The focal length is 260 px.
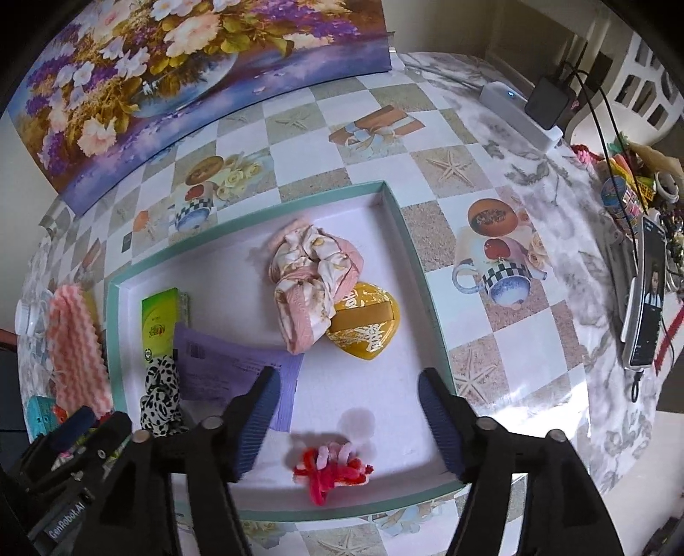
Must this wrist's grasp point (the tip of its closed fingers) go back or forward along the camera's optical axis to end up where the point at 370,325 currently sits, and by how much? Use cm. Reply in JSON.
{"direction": "forward", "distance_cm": 4.2}

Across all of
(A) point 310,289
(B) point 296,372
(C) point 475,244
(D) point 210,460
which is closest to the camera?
(D) point 210,460

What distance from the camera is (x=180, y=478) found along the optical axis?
0.173 metres

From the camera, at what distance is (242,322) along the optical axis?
0.200 meters

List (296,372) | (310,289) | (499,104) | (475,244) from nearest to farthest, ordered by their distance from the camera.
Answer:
(310,289)
(296,372)
(475,244)
(499,104)

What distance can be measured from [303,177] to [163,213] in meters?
0.173

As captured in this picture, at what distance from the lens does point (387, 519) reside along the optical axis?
15.6cm

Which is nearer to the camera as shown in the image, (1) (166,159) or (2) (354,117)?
(2) (354,117)

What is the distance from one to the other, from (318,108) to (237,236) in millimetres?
188

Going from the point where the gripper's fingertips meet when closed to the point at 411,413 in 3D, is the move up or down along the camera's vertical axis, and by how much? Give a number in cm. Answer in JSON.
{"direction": "down", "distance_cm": 4.4}

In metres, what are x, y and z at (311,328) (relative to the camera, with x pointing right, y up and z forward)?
(-0.019, -0.015, 0.145)

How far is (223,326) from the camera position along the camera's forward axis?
0.200 m

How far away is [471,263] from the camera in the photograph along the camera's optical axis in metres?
0.196

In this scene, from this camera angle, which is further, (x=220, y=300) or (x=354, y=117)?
(x=354, y=117)

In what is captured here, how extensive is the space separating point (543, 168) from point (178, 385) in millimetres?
413

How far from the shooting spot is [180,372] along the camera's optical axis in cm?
16.7

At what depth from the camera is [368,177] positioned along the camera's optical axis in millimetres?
223

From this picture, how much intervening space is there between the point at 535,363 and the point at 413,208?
16.9 cm

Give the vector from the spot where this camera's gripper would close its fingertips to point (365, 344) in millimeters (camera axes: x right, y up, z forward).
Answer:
(11, 9, 41)

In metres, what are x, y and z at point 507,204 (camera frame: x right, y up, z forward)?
(0.154, 0.093, 0.205)

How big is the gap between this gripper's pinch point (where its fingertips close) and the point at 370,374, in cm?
5.8

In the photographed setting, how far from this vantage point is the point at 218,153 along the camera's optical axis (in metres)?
0.250

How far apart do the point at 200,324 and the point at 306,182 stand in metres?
0.160

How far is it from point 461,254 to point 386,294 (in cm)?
7.8

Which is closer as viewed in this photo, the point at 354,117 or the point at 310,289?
the point at 310,289

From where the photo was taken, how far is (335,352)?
189 mm

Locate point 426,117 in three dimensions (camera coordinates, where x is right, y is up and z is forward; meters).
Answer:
(0.090, 0.207, 0.234)
